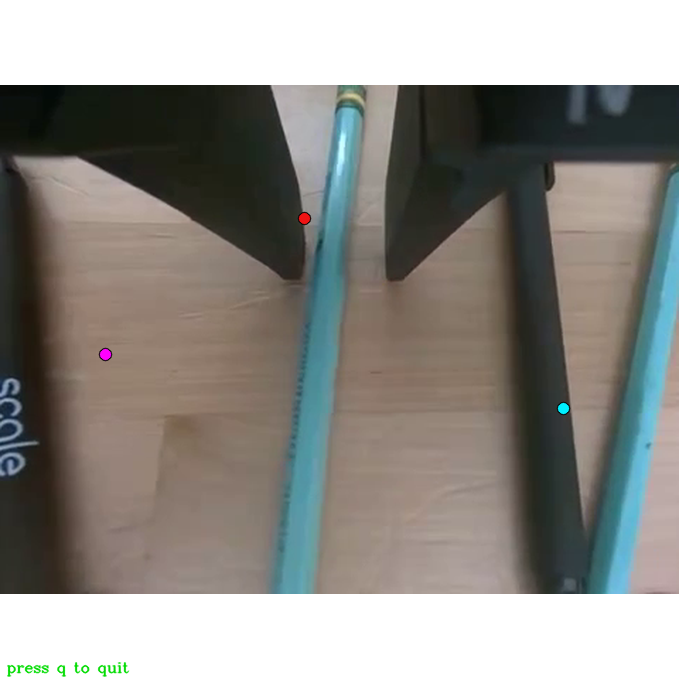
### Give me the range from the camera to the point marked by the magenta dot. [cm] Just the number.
9.5

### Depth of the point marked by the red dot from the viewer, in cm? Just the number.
10.6

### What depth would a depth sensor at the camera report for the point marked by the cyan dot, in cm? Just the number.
8.5

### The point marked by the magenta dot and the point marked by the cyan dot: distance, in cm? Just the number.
9.0

